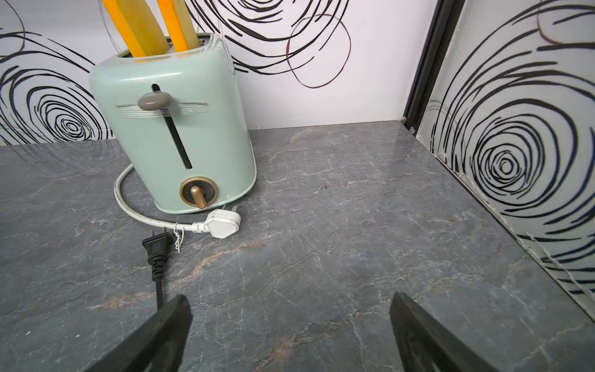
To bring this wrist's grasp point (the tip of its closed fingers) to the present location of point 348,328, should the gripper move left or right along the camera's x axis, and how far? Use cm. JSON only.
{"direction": "right", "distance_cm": 4.7}

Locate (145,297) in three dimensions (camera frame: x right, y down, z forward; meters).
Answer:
(-0.140, 0.101, 0.201)

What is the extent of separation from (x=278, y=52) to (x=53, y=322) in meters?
0.452

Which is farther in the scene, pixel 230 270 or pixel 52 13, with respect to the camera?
pixel 52 13

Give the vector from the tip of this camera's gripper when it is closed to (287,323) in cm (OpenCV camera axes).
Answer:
(-0.4, 6.0, 8.3)

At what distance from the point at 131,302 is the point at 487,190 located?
1.573ft

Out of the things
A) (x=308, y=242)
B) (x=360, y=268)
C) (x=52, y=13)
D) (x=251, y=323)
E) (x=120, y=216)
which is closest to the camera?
(x=251, y=323)

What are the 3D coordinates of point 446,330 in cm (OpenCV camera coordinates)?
(5.3, 4.6, 7.1)

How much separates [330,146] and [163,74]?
0.897ft

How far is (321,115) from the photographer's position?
0.471 m

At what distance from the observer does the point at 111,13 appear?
201 millimetres

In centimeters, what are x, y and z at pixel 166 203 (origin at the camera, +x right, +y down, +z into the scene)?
(-14.9, 2.1, 24.8)

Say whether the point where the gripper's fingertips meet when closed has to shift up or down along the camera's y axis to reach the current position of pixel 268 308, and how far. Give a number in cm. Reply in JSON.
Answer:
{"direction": "down", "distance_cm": 5.3}

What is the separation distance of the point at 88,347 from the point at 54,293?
0.262 ft

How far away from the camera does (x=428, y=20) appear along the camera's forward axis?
376mm

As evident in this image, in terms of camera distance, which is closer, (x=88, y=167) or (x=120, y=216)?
(x=120, y=216)

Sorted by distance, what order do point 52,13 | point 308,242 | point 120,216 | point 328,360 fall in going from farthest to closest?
1. point 52,13
2. point 120,216
3. point 308,242
4. point 328,360

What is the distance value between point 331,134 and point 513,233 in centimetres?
30.1

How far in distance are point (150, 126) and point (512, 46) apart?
0.444 m

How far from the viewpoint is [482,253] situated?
0.216m

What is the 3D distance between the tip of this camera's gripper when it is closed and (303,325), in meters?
0.103

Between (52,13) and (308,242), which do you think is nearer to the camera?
(308,242)

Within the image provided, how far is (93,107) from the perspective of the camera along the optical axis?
0.447m

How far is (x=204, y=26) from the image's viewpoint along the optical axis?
0.372 meters

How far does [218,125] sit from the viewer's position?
8.26 inches

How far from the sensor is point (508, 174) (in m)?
0.287

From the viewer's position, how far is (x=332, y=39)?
388 millimetres
